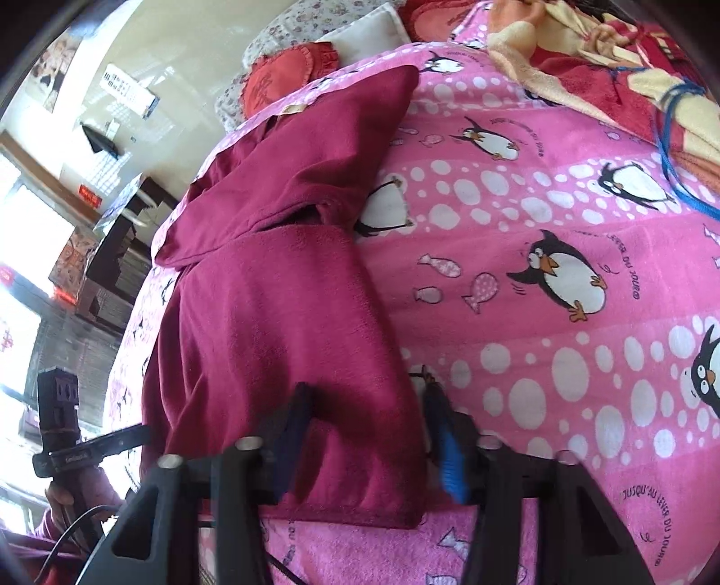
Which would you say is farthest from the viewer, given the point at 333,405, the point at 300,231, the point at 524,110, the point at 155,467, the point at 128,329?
the point at 128,329

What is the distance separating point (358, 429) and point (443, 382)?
0.045m

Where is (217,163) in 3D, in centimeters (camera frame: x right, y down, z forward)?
(-22.8, -24.6, 34.5)

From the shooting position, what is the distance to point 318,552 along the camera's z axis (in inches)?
4.04

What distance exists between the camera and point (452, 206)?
0.524 feet

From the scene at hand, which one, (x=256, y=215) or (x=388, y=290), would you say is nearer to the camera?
(x=388, y=290)

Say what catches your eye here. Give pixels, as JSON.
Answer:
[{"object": "white pillow", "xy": [364, 33]}]

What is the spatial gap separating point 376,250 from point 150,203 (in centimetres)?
195.6

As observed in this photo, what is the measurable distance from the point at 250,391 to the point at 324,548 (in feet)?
0.297

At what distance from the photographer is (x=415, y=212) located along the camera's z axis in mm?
167

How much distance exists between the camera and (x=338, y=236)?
0.126 meters

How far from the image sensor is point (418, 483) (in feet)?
0.285

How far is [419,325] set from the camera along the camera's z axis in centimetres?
13.4

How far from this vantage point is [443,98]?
0.195 metres

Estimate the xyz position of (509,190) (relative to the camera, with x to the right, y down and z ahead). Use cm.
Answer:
(9.8, -8.6, 15.2)

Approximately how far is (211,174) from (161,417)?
0.363 metres

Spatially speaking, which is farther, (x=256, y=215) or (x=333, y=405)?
(x=256, y=215)

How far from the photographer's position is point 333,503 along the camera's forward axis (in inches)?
3.84
